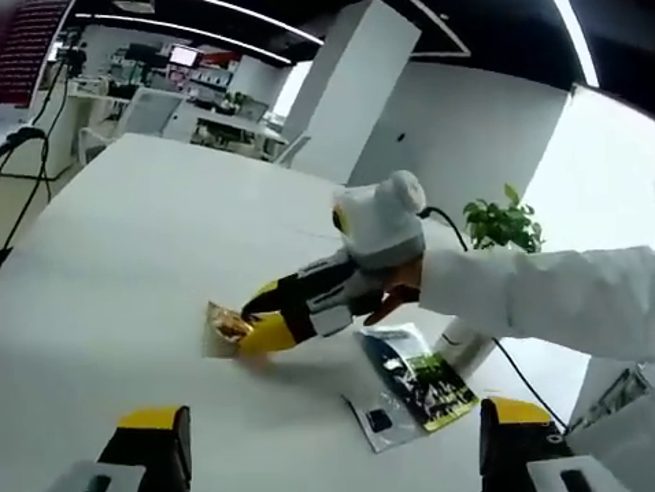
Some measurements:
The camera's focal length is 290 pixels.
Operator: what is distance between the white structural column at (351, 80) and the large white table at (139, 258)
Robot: 296 cm
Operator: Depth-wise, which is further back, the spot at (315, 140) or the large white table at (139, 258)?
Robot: the spot at (315, 140)
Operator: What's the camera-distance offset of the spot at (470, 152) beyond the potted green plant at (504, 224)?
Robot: 175 cm
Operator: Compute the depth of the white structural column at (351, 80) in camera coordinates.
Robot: 265 cm
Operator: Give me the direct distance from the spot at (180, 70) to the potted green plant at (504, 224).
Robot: 529 cm
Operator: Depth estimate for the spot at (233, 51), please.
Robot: 492 cm
